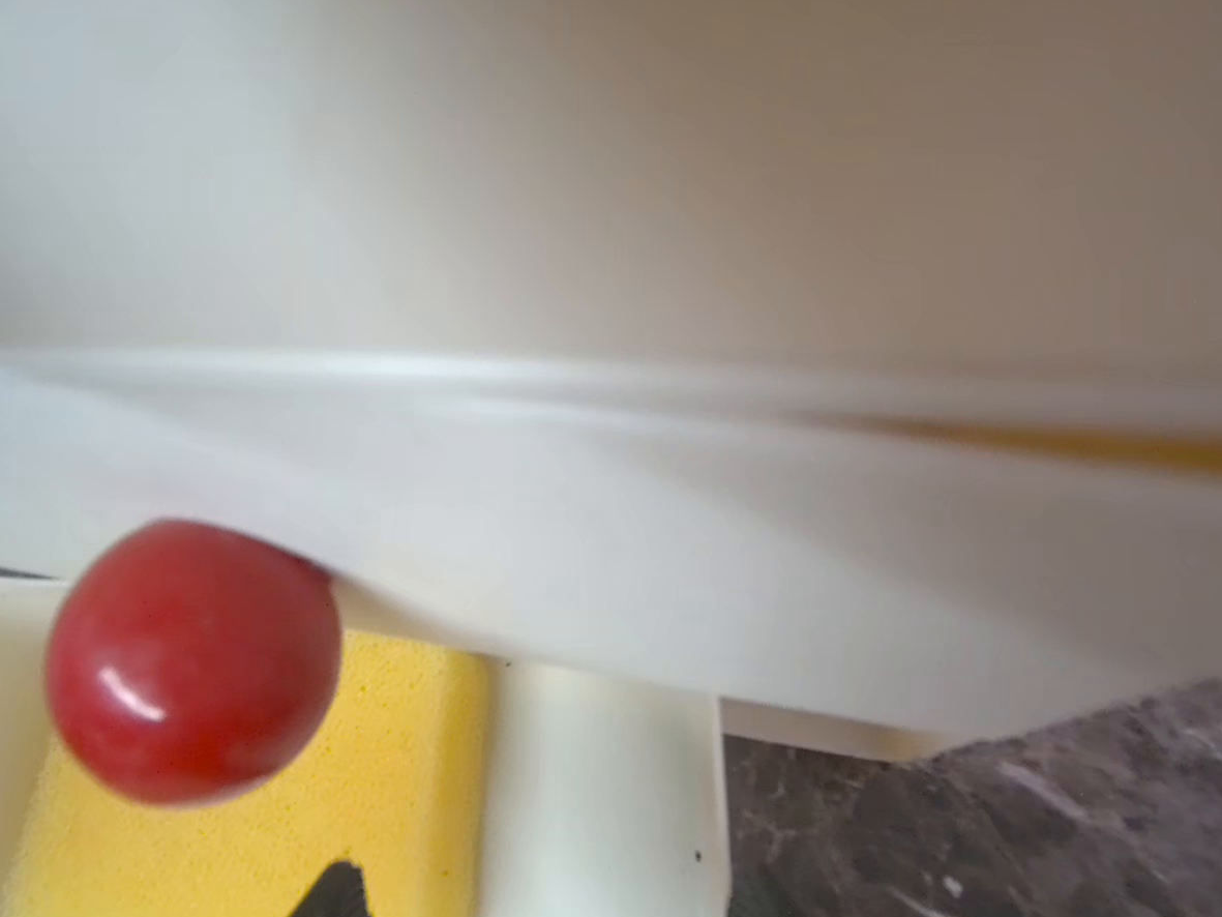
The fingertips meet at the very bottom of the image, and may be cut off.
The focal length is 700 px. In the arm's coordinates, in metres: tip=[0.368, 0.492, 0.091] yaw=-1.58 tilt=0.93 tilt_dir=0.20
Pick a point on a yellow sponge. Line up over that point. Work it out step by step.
Yellow sponge: at (397, 753)
Where the gripper would land: (627, 883)
Gap right in the image ≈ -0.044 m
Gap up in the image ≈ 0.024 m
Image right, in the arm's axes = (cos(yaw), sin(yaw)) = (cos(-1.58), sin(-1.58)) = (-0.009, -1.000)
Image up, in the arm's axes = (-sin(yaw), cos(yaw)) = (1.000, -0.009)
Move = gap right · image right + gap up · image up = -0.044 · (-0.009, -1.000) + 0.024 · (1.000, -0.009) = (0.024, 0.044) m
Target = tip + move = (0.368, 0.492) + (0.024, 0.044) = (0.392, 0.536) m
Length of the move = √(0.024² + 0.044²) = 0.050 m
Already lined up (within 0.02 m)? 0.050 ≥ 0.02, so no
